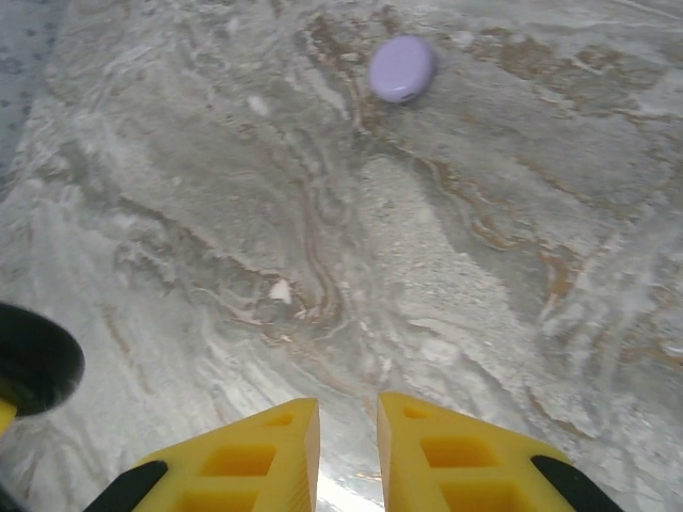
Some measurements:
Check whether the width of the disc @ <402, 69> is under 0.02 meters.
No.

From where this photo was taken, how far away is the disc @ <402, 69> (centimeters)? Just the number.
30.2

